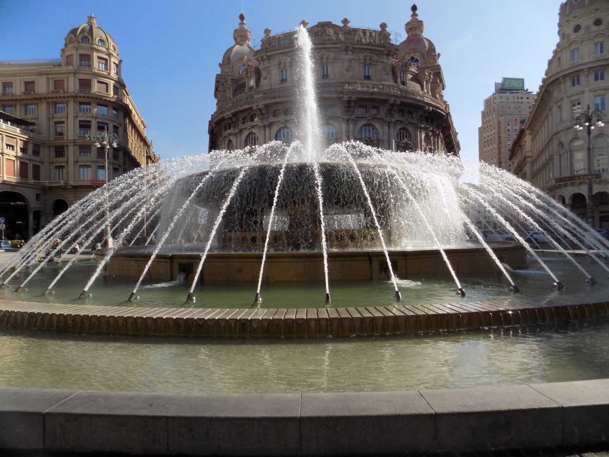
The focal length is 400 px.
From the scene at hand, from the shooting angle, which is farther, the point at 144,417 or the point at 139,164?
the point at 139,164

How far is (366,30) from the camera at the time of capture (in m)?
46.4

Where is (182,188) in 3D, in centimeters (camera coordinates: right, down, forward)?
(-361, -118, 1181)

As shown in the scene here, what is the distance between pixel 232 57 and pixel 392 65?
2555 centimetres

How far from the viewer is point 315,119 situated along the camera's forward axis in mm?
39562

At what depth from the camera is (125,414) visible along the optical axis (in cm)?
215

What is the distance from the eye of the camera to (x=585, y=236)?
12742 millimetres

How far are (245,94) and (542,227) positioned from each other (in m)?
41.2

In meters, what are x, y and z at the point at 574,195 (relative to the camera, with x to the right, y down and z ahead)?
(29.49, -3.65, 43.47)

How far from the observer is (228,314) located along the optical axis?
446 cm

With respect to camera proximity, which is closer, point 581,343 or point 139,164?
point 581,343

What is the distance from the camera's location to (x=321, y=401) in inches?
90.0

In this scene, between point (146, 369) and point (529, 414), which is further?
point (146, 369)

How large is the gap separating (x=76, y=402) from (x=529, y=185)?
450 inches

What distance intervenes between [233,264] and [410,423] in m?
6.30

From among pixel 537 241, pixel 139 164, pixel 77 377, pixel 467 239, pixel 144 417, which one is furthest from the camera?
pixel 139 164

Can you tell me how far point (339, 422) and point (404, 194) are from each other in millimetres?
10229

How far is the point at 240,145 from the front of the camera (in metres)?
48.6

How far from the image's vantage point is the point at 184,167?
1340 cm

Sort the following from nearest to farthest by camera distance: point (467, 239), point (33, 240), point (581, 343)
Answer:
point (581, 343), point (33, 240), point (467, 239)

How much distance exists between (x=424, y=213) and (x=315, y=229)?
696 cm

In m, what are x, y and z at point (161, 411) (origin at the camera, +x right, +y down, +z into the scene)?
(-0.78, 1.00, 2.18)

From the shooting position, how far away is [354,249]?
1074 centimetres
